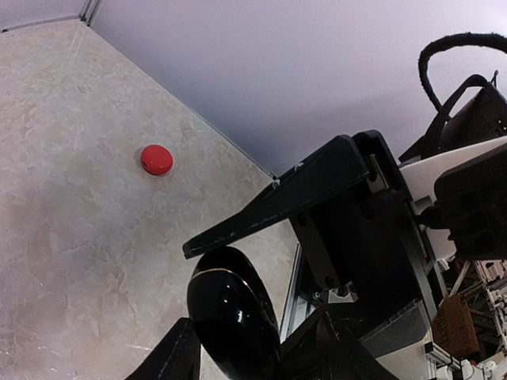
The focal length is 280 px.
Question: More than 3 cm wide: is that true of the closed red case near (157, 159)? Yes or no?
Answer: Yes

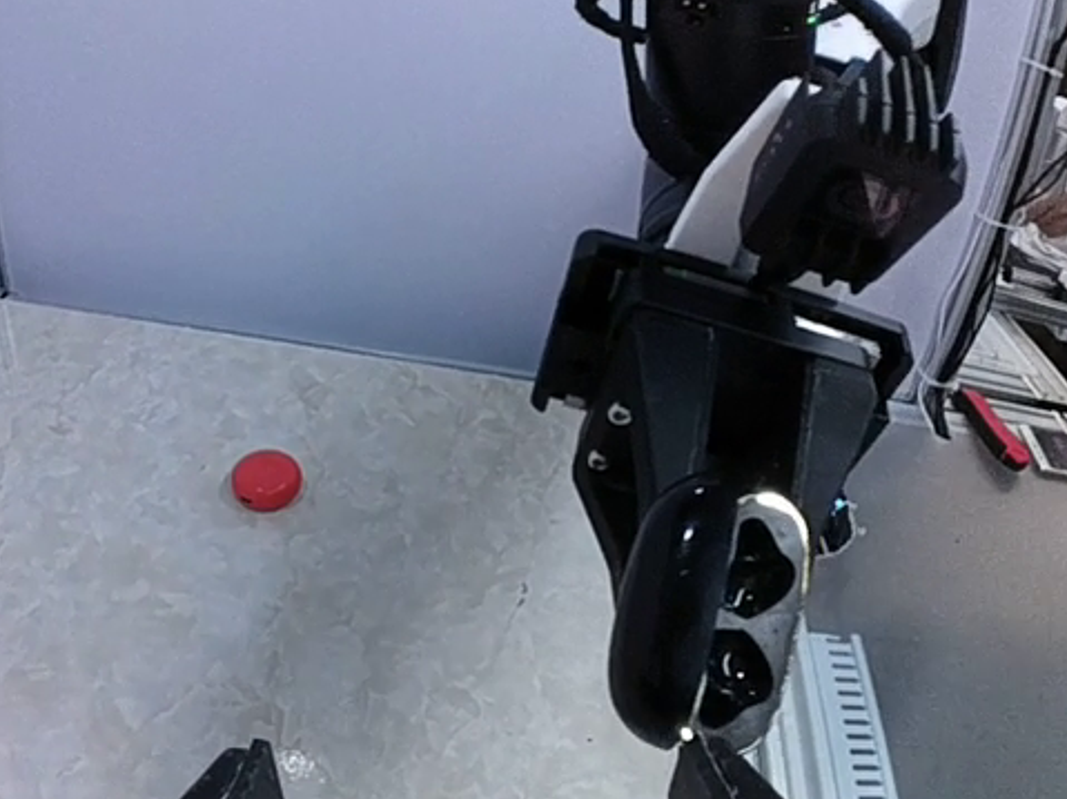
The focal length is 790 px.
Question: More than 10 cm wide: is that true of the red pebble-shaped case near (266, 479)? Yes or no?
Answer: No

